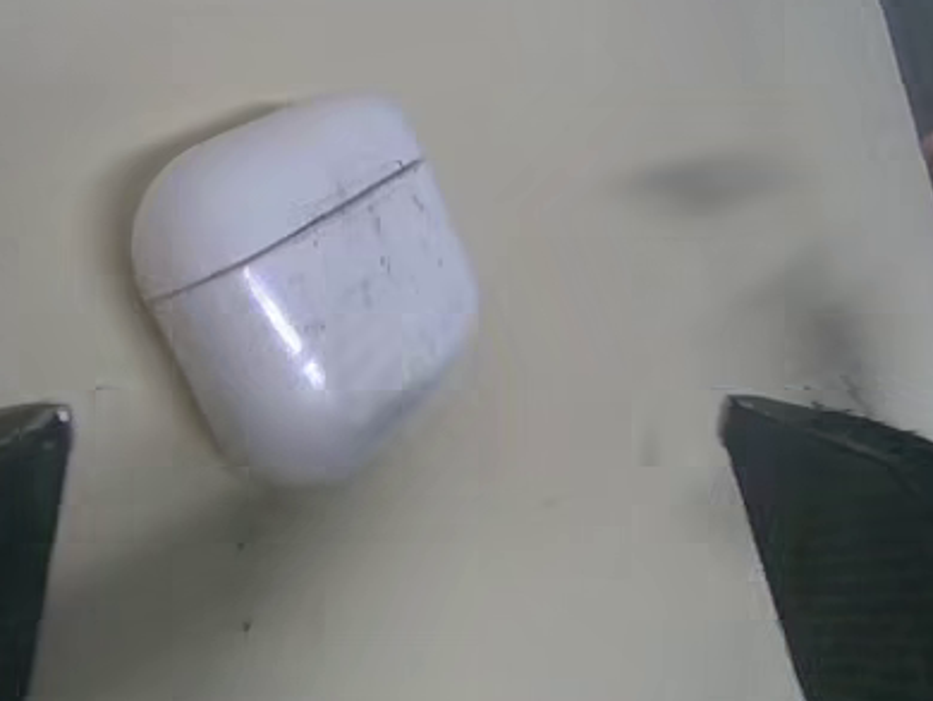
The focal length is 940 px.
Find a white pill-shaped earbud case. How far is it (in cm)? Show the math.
Location: (302, 266)
Opposite edges: (235, 129), (389, 437)
Span in the image = sqrt((389 - 235)**2 + (437 - 129)**2) = 344 px
Real span ~ 4.1 cm
Depth = focal length * real span / span in the image = 940 * 4.1 / 344 = 11.2 cm
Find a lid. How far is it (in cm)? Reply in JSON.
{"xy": [238, 194], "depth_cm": 10.3}
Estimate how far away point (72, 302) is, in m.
0.103
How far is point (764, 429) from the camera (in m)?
0.095
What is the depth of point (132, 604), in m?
0.100
